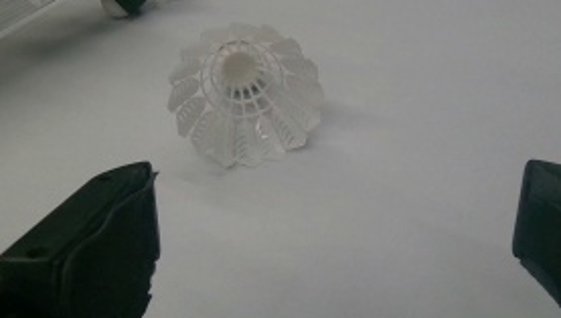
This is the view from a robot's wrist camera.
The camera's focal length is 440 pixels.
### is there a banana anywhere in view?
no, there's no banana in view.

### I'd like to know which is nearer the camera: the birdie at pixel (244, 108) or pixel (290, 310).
Pixel (290, 310)

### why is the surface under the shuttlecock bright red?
it isn't red, it's a pale greyish white

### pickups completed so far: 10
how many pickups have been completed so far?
10 pickups

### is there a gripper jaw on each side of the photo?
yes, there's a dark jaw on the left and another on the right.

